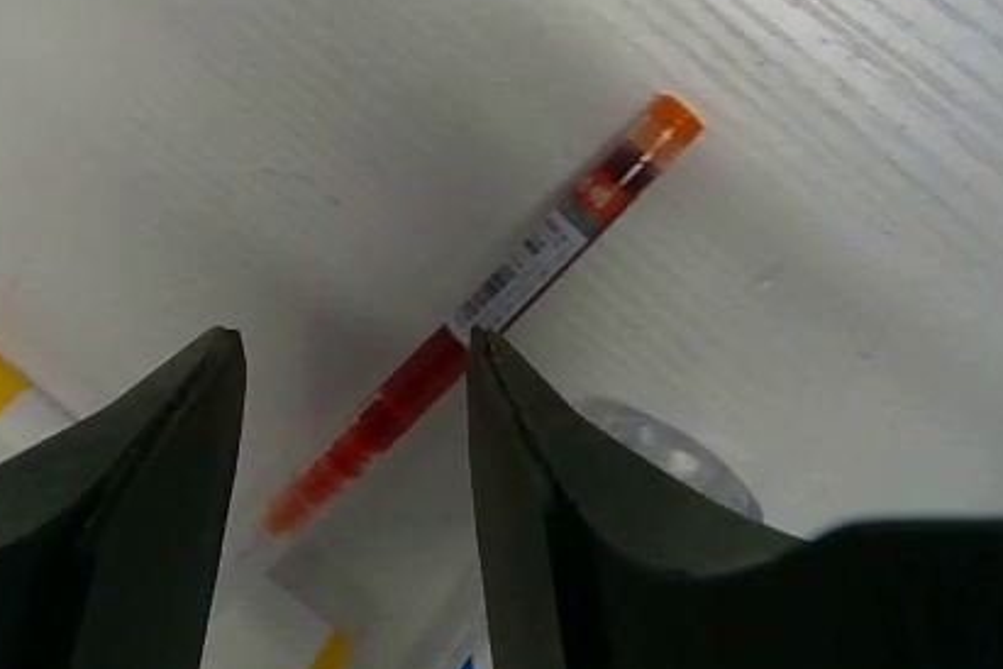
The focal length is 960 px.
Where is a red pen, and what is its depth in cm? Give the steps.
Location: (667, 125)
Edges: (267, 536), (686, 109)
Span in pixels = √((686 − 267)² + (536 − 109)²) = 598 px
Real span ≈ 11.6 cm
Distance from the camera = focal length × real span ÷ span in pixels = 960 × 11.6 ÷ 598 = 18.6 cm
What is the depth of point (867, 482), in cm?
18.5
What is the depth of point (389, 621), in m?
0.211
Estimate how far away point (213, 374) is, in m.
0.125
